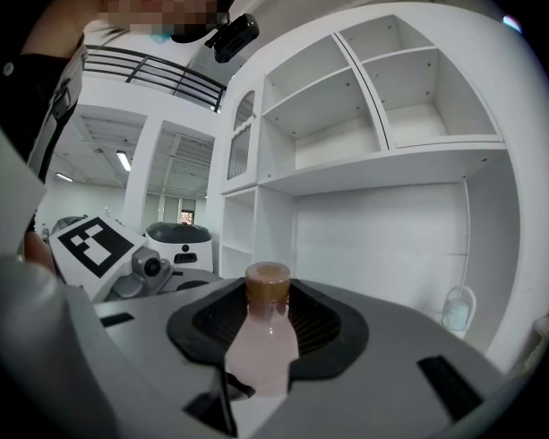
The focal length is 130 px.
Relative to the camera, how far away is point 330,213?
1.794ft

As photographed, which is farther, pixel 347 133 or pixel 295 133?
pixel 295 133

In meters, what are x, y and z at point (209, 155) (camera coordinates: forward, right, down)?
(2.559, -1.402, -1.381)

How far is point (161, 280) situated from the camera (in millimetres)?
105

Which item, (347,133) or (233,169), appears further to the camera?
(233,169)

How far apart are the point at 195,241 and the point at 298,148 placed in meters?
0.93

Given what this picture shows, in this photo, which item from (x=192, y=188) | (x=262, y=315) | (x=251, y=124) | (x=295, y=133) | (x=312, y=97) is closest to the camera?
(x=262, y=315)

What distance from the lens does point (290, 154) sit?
2.077 feet

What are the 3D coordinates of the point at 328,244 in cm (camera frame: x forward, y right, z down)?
(54.8, 22.8, 10.5)

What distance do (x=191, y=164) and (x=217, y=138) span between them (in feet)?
5.63

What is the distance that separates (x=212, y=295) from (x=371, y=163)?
1.175 ft

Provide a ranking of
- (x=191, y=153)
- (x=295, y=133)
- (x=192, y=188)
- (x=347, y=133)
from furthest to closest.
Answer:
(x=192, y=188) → (x=191, y=153) → (x=295, y=133) → (x=347, y=133)

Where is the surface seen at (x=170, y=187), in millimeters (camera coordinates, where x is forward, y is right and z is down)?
(4264, -3932, -1200)

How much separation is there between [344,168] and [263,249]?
37.9 centimetres

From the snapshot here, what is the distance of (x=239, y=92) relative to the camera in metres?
1.33

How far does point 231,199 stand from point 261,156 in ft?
0.95

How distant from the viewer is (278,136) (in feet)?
1.87

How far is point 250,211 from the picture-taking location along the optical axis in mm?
776

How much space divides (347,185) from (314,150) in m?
0.27

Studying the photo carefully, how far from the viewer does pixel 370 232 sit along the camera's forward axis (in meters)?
0.44

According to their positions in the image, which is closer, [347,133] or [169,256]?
[347,133]

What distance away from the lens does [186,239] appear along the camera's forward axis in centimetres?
85.2

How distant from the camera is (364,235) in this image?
45.1 centimetres
